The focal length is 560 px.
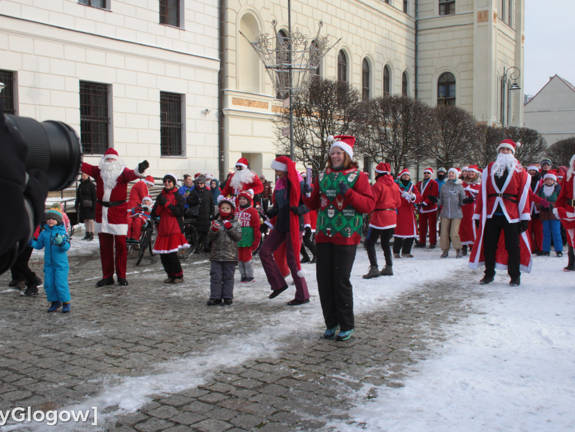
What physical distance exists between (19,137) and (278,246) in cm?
601

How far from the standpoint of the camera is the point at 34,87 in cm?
1404

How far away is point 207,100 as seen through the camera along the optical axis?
62.8ft

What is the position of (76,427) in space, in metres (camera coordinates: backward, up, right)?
(-3.48, -1.31, -1.31)

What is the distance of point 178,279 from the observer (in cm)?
874

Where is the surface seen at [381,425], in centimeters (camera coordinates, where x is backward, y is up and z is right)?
(-343, -128, 58)

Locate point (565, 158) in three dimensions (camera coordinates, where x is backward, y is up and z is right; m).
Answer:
(-38.84, 4.02, 19.29)

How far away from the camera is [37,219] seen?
1502mm

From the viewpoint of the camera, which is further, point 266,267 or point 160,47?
point 160,47

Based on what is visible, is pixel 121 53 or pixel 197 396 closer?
pixel 197 396

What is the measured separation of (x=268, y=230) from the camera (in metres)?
13.9

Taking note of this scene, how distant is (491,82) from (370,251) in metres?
29.4

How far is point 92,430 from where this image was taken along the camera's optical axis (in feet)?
11.2

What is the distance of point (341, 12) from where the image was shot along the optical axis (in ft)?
87.5

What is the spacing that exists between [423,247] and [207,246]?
506 centimetres

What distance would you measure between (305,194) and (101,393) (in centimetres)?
279

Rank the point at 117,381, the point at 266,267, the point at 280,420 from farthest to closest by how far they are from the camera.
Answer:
the point at 266,267, the point at 117,381, the point at 280,420

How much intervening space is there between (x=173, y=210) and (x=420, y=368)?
5461 millimetres

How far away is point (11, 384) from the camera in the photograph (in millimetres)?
4226

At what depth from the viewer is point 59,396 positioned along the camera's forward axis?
3977mm

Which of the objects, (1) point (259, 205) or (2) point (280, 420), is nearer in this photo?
(2) point (280, 420)

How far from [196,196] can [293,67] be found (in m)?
4.62

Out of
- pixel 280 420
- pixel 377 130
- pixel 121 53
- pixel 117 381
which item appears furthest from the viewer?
pixel 377 130
